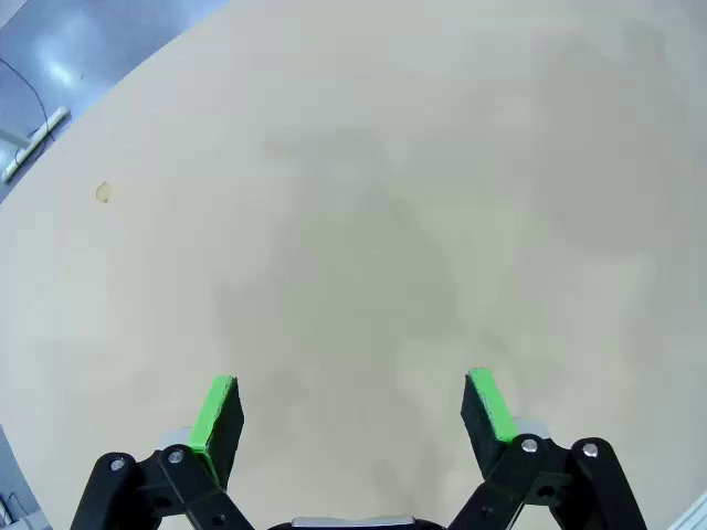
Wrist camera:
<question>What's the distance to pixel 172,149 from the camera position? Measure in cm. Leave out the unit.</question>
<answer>28.4</answer>
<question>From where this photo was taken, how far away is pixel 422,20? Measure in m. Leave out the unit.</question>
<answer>0.274</answer>
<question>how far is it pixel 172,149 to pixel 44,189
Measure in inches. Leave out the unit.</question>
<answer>6.2</answer>
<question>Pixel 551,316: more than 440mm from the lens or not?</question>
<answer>No</answer>
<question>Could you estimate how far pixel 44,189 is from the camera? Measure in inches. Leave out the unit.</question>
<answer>11.8</answer>
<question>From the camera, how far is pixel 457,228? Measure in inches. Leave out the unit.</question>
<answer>9.9</answer>
